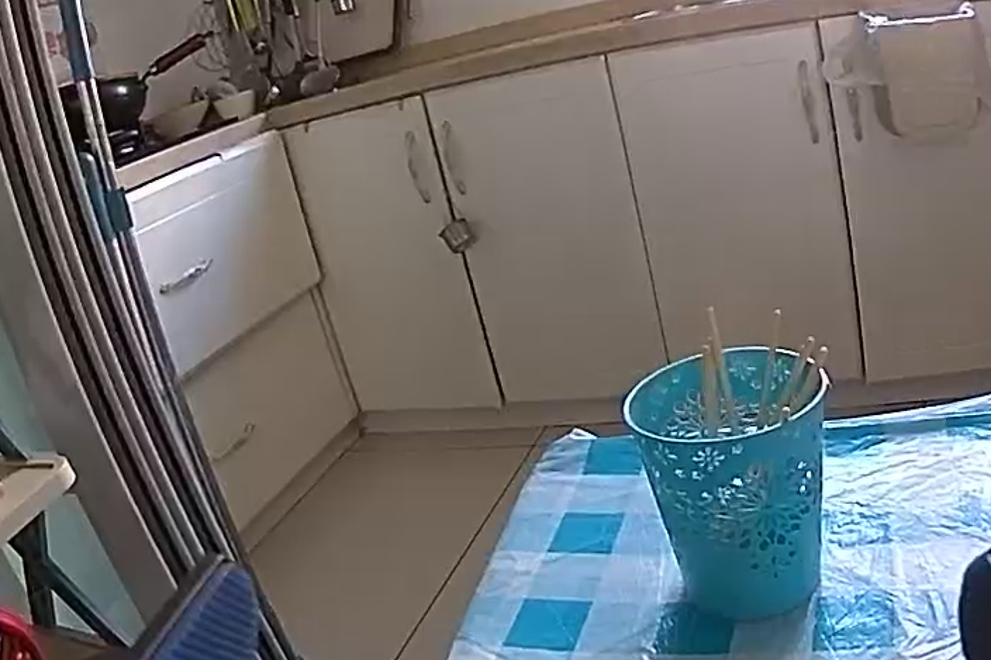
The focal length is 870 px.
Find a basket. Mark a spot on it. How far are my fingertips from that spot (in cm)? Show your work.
Where the fingertips would meet: pixel (617, 560), depth ≈ 12.9 cm
Basket: pixel (731, 493), depth ≈ 52.9 cm
Ahead = object depth - fingertip depth = 52.9 - 12.9 = 40.0 cm
Right of the fingertips ≈ 7.4 cm
Down from the fingertips ≈ 7.0 cm
Distance = √(ahead² + right² + down²) = √(40.0² + 7.4² + 7.0²) = 41.3 cm
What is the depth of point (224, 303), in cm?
149.1
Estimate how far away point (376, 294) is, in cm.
177.9
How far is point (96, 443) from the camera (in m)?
0.546
